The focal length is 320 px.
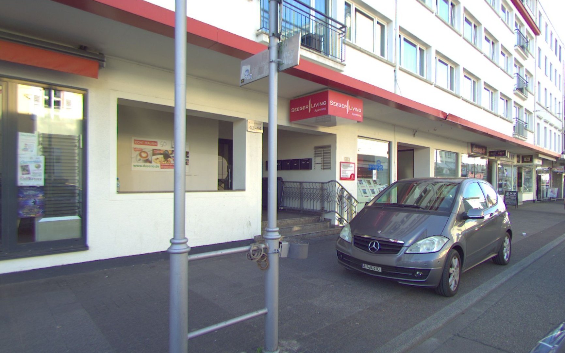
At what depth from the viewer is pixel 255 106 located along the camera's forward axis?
23.5 ft

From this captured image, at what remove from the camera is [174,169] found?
8040 millimetres

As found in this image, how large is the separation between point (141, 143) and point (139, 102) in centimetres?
196

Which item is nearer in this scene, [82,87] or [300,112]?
[82,87]

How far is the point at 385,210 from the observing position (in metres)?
5.01

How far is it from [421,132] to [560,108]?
29486mm

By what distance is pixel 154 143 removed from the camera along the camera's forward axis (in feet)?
25.4

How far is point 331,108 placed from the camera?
679 centimetres

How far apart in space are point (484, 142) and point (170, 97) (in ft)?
52.5

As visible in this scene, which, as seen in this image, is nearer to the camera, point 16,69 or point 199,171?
point 16,69

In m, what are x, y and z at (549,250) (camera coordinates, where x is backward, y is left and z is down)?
(-7.20, -6.04, 1.60)

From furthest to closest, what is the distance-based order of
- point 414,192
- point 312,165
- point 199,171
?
point 312,165 → point 199,171 → point 414,192

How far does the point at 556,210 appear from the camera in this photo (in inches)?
683

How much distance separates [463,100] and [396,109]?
8.19 metres

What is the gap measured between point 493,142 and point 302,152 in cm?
1228

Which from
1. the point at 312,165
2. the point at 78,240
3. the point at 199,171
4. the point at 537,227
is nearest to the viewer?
the point at 78,240

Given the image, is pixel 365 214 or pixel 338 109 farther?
pixel 338 109

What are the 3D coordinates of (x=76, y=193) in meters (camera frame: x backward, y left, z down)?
(-5.13, 3.21, 0.25)

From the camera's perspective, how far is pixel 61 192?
197 inches

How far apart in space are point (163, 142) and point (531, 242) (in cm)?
942

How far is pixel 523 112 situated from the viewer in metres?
22.9

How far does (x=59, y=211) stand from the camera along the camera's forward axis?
16.3ft

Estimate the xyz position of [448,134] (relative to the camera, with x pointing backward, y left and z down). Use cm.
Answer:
(-1383, -716, -174)
